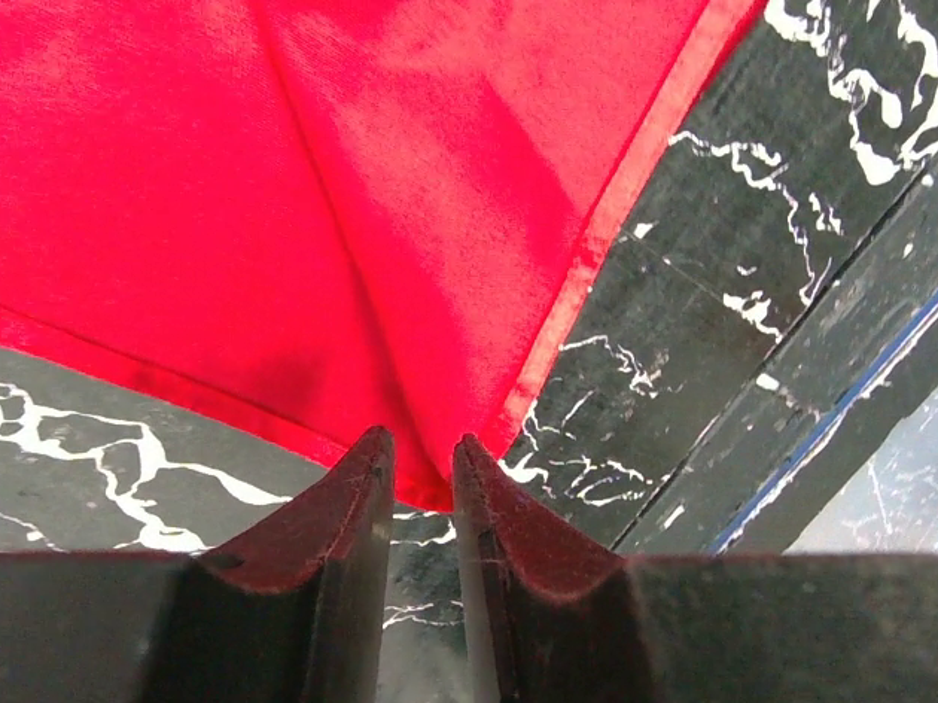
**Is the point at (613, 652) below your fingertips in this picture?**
Yes.

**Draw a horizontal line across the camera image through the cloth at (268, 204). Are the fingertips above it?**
No.

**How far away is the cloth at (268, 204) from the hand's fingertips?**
The distance from the fingertips to the cloth at (268, 204) is 6.8 cm.

